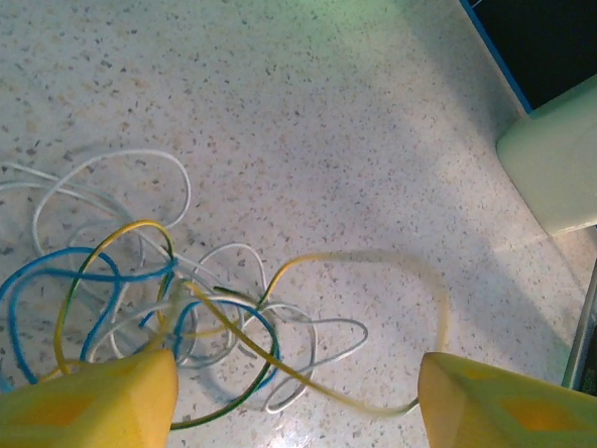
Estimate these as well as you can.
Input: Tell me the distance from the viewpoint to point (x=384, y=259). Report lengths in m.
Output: 0.249 m
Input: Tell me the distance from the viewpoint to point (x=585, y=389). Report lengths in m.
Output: 0.334 m
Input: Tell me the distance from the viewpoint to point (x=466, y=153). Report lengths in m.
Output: 0.368 m
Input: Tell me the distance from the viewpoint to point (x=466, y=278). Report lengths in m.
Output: 0.296 m
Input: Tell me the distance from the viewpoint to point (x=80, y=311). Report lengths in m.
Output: 0.141 m
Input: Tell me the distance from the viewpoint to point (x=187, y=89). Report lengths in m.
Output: 0.205 m
